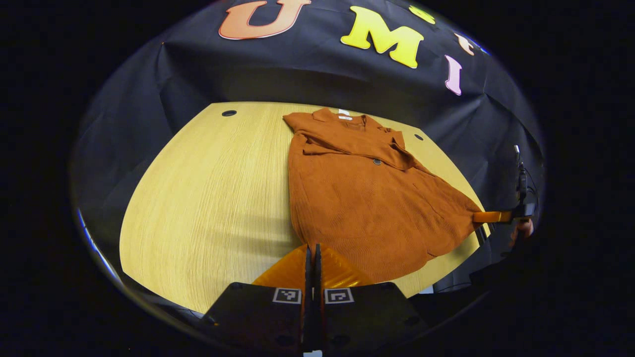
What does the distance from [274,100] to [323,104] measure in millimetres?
199

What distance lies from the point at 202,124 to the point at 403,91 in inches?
30.96

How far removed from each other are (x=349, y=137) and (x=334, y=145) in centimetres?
8.5

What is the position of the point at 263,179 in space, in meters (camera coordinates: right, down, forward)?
(-0.095, -0.004, 0.275)

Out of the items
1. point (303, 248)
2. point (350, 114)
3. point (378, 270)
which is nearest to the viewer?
point (303, 248)

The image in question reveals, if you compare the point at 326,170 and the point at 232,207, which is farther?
the point at 326,170

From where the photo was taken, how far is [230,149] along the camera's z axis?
12.48 inches

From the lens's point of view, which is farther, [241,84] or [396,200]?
[241,84]

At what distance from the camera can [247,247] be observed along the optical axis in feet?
0.611

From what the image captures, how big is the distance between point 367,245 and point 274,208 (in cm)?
15.4

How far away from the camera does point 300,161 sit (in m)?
0.309

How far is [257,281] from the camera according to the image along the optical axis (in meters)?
0.077

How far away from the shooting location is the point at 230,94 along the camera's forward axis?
46.3cm

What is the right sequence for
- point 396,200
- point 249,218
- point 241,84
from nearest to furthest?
point 249,218 < point 396,200 < point 241,84

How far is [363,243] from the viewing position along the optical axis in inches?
8.11

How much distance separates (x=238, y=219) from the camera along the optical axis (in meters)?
0.213

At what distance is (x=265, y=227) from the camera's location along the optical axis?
0.214 metres

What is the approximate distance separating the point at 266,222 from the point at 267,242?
1.38 inches

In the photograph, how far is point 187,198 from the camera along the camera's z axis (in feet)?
0.694

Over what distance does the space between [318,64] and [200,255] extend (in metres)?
0.647

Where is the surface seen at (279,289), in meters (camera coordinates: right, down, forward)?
(-0.019, 0.065, 0.064)

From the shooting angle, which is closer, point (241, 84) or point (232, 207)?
point (232, 207)

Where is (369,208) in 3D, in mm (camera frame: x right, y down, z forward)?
(93, 53, 257)
